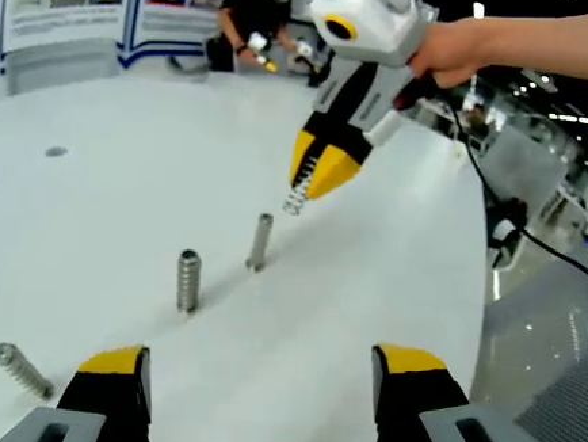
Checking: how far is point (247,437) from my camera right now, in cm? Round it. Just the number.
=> 14
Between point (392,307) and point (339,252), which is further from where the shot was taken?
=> point (339,252)
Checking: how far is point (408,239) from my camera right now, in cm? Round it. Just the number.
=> 38
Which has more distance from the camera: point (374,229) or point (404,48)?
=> point (374,229)
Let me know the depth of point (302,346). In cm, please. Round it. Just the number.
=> 21
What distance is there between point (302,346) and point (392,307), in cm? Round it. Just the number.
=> 11
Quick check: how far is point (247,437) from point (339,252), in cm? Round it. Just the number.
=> 21
